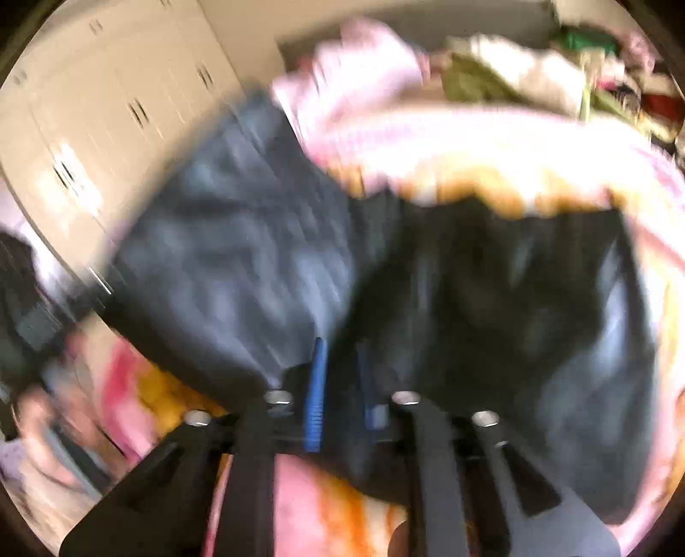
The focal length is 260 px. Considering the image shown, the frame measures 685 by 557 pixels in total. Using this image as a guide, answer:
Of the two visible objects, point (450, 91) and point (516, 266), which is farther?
point (450, 91)

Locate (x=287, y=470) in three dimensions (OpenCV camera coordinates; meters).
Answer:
(-0.040, 0.146, 0.160)

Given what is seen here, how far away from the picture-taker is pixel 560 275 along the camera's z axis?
0.138m

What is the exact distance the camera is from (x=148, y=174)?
60.97 inches

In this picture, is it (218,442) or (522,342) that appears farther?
(522,342)

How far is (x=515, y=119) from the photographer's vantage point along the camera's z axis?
417 millimetres

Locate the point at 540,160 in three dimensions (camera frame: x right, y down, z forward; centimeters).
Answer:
(31.5, -18.8, 29.1)

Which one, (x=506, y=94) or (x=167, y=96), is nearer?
(x=506, y=94)

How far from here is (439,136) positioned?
42.5 centimetres

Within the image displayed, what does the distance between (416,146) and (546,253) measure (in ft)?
1.152

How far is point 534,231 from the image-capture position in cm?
16.6

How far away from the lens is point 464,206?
0.232 meters

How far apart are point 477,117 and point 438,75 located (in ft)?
2.973

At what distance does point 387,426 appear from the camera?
70 millimetres

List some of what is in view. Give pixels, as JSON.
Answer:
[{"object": "jacket", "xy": [265, 239]}]

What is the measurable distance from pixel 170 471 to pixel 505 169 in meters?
0.440

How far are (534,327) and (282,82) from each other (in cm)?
108.5

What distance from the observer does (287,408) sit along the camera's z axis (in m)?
0.076
